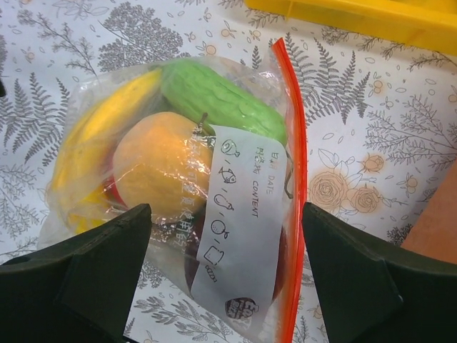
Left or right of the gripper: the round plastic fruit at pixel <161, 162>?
Left
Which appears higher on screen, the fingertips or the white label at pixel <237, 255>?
The fingertips
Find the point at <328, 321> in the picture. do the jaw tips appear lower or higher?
Higher
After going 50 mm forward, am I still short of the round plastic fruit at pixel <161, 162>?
Nope
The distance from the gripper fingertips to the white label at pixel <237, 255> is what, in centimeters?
Around 3.5 cm
